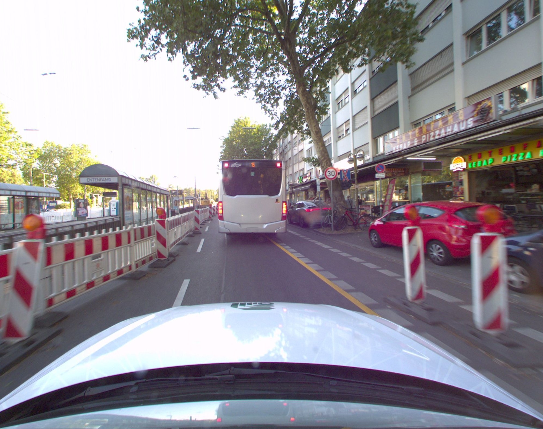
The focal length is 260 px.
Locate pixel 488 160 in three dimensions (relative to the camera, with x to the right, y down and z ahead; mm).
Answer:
(8694, -2161, 11401)

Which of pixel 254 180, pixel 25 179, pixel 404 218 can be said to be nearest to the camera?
pixel 404 218

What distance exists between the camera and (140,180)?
13619 mm

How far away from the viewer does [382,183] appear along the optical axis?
1960 cm

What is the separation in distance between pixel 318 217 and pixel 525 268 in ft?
35.4

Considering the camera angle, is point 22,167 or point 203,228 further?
point 22,167

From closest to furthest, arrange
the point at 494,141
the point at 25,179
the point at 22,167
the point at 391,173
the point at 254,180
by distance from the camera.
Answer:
the point at 254,180, the point at 494,141, the point at 391,173, the point at 22,167, the point at 25,179

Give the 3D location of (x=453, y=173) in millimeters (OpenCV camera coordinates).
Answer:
(8529, -1959, 13174)

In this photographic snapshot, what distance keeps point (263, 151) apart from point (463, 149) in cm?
3447

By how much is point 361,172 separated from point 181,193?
23793mm

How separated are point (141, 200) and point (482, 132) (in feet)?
47.3

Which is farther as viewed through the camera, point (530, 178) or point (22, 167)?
point (22, 167)

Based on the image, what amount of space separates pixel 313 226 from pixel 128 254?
10.5 m

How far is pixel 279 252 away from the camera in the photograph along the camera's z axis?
8397mm

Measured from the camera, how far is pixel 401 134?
44.2 feet

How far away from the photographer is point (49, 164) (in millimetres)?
57293

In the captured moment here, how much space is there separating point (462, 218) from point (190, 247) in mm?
7535

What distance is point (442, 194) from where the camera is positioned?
15897mm

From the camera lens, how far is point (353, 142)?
2294 centimetres

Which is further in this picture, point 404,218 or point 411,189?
point 411,189

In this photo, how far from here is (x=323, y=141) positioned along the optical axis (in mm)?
12763

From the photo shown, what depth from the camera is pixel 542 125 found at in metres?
8.79

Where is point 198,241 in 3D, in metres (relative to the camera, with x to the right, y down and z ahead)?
(-2.97, 1.06, 10.38)
